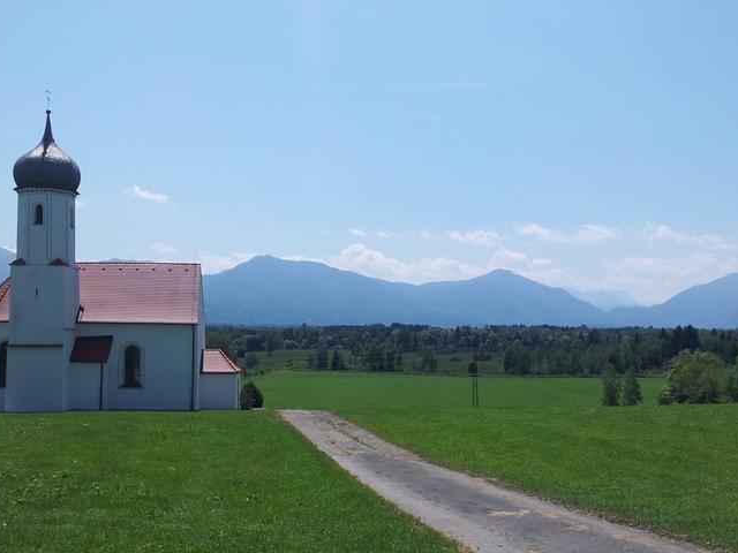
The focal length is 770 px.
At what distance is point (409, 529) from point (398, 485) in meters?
5.97

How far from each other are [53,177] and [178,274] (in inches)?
365

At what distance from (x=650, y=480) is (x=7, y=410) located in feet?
116

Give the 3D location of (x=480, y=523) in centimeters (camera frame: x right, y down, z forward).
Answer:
(220, 490, 1519)

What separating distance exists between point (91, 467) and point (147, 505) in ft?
18.8

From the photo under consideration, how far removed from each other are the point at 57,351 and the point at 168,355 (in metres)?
6.10

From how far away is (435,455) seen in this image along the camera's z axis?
25.2 metres

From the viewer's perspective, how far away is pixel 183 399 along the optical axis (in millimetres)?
45256

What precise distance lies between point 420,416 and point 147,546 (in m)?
26.0

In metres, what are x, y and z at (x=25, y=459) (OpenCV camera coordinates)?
(-9.70, 5.17, 21.81)

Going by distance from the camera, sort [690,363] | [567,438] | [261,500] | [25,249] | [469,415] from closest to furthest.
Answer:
[261,500], [567,438], [469,415], [25,249], [690,363]

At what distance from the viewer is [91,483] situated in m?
18.3

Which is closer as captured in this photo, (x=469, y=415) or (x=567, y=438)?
(x=567, y=438)

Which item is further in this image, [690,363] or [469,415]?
[690,363]

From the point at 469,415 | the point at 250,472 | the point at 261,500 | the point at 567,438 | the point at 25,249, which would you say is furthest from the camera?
the point at 25,249

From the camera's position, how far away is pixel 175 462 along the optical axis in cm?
2240

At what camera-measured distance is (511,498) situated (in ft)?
59.4

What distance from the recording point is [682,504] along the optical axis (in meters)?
16.8

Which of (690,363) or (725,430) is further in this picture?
(690,363)

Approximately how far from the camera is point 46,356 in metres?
42.7

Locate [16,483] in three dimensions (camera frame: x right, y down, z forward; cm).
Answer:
(-818, 481, 1792)

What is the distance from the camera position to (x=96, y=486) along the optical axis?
698 inches

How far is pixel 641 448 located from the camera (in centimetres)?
2531
